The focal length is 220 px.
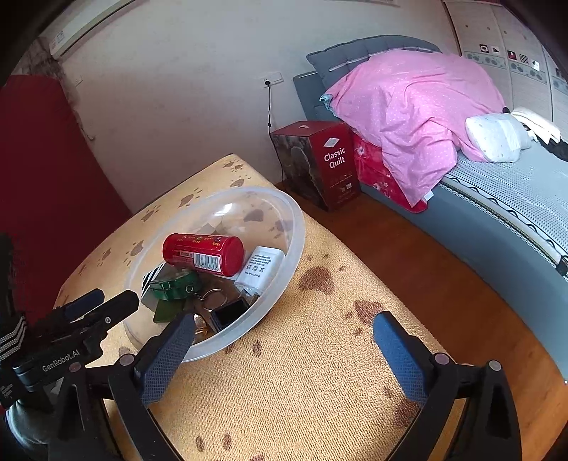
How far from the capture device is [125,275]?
11.81 inches

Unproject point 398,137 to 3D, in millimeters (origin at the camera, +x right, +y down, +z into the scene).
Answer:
(517, -518, 807)

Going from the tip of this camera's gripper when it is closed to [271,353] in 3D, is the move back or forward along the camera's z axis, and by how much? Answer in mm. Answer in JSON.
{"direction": "forward", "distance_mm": 20}

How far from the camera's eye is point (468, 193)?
0.63 metres

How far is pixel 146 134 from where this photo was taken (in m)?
1.14

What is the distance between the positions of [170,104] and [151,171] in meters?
0.51

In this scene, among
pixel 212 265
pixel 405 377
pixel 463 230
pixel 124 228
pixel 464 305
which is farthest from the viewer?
pixel 463 230

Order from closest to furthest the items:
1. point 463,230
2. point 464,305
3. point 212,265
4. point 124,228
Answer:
1. point 212,265
2. point 124,228
3. point 464,305
4. point 463,230

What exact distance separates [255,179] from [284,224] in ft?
0.53

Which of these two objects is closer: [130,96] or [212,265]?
[212,265]

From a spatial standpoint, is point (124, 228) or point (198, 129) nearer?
point (124, 228)

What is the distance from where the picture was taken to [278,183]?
1.71 metres

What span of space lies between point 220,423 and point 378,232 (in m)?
1.16

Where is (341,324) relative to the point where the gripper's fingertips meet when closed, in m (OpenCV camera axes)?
(0.039, 0.017, 0.019)

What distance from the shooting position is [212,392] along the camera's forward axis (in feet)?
0.45

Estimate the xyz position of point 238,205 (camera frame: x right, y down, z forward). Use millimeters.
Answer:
(-68, -64, 308)

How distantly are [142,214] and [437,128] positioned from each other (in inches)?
42.04

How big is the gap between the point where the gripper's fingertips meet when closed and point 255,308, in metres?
0.02

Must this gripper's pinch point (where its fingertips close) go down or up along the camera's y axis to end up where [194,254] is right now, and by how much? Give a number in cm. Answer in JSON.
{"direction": "up", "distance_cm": 3.2}

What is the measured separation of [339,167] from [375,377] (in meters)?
1.27

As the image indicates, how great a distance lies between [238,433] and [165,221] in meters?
0.38

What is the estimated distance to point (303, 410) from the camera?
0.11 meters

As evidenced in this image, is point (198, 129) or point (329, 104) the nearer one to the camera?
point (329, 104)

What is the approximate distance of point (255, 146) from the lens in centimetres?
149.7

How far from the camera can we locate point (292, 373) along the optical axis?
133 mm

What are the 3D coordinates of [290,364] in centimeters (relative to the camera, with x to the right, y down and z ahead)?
(0.3, 8.1, 13.9)

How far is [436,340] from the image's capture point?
0.375ft
